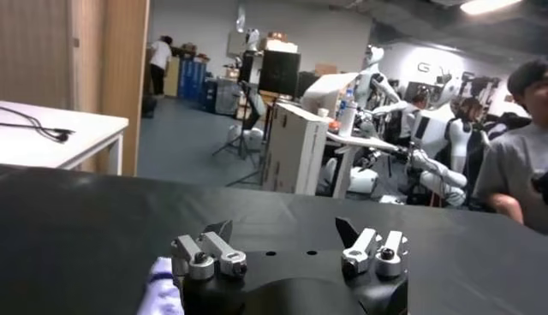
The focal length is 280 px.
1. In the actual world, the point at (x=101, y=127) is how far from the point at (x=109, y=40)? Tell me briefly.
Approximately 4 ft.
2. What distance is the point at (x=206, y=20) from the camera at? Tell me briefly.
Its depth is about 20 ft.
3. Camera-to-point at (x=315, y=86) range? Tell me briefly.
Approximately 10 ft.
